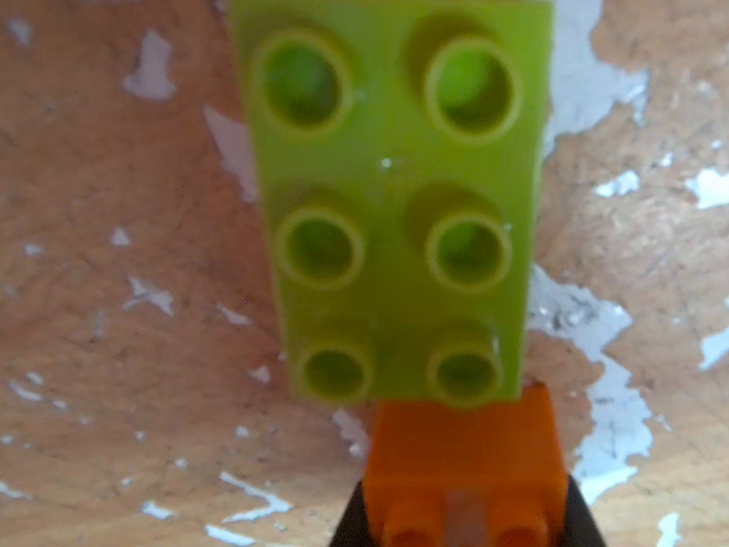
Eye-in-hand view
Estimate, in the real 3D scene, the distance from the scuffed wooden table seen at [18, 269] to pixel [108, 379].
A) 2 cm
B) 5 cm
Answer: A
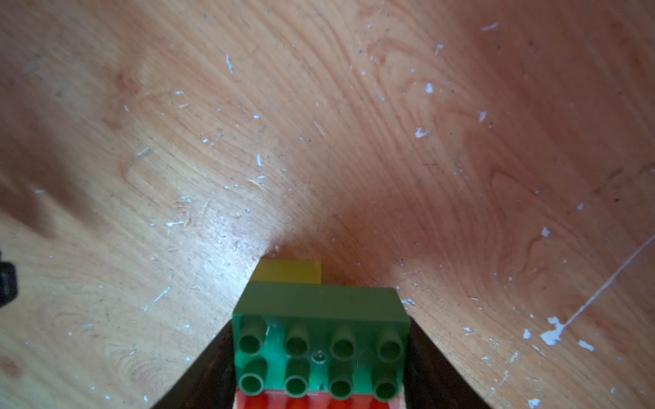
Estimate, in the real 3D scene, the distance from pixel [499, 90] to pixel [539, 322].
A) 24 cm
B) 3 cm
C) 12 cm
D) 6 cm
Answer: C
